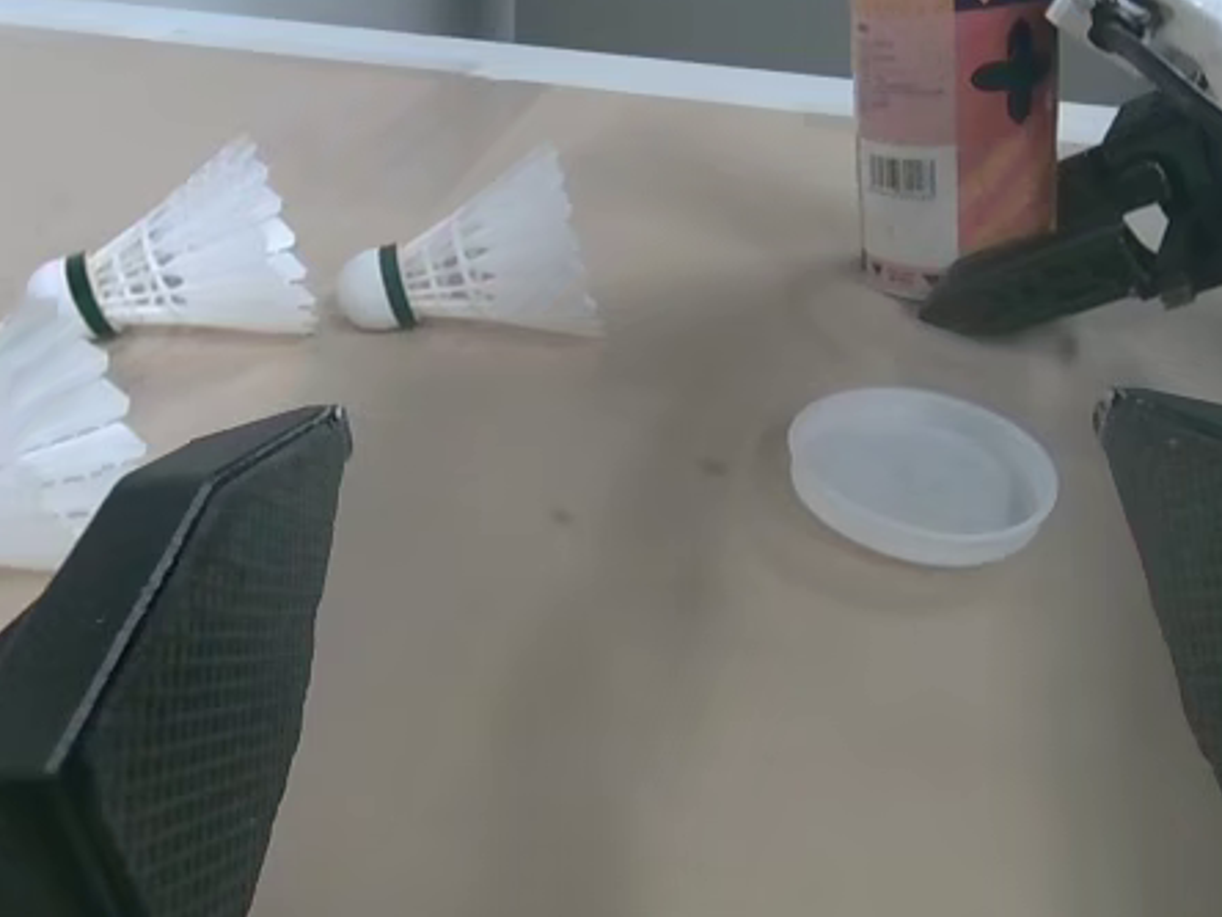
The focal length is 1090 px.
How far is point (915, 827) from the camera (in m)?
0.199
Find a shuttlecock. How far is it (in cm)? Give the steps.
Pixel: (505, 260)
Edges: (337, 298), (577, 240)
Size in the image = √((577 − 337)² + (298 − 240)²) = 247 px
Actual size ≈ 7.6 cm
Distance = focal length × actual size ÷ size in the image = 1090 × 7.6 ÷ 247 = 33.5 cm
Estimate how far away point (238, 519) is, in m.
0.073
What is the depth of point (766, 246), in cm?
42.0
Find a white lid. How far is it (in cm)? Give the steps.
Pixel: (920, 475)
Edges: (791, 437), (1047, 514)
Size in the image = √((1047 − 791)² + (514 − 437)²) = 267 px
Actual size ≈ 6.7 cm
Distance = focal length × actual size ÷ size in the image = 1090 × 6.7 ÷ 267 = 27.4 cm
